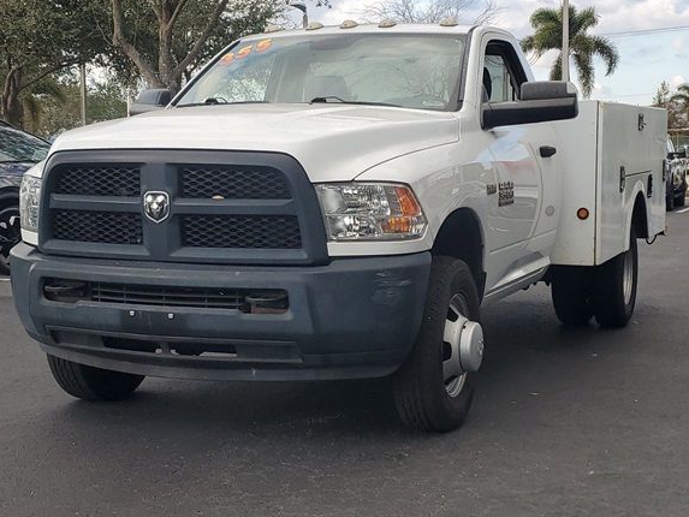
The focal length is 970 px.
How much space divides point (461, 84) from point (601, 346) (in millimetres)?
2422

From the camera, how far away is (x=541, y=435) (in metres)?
4.64

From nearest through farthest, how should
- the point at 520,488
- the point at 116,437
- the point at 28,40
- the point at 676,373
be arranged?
the point at 520,488 < the point at 116,437 < the point at 676,373 < the point at 28,40

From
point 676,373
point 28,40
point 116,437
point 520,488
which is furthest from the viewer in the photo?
point 28,40

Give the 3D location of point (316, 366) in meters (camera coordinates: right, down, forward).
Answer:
(-0.12, 0.45, 4.07)

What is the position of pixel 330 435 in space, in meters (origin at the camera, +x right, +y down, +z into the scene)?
(-0.07, 0.84, 4.64)

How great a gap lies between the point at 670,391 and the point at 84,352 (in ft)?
10.5

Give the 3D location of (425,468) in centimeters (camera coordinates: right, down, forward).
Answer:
(34, 90, 417)

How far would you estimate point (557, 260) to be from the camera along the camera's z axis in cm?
636

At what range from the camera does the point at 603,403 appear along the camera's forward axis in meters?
5.22

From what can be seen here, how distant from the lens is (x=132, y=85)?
1224 inches

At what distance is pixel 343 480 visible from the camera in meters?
4.04

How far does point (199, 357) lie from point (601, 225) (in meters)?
3.14

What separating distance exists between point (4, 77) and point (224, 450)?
3064cm

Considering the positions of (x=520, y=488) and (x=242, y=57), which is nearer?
(x=520, y=488)

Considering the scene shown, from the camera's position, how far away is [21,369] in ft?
20.1

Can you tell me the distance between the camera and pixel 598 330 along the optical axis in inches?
288

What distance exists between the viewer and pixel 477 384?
5.63m

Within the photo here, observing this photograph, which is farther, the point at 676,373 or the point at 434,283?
the point at 676,373

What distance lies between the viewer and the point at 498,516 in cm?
365

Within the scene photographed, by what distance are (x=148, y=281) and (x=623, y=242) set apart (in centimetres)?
394

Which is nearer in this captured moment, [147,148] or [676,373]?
[147,148]

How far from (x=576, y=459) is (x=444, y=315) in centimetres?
85
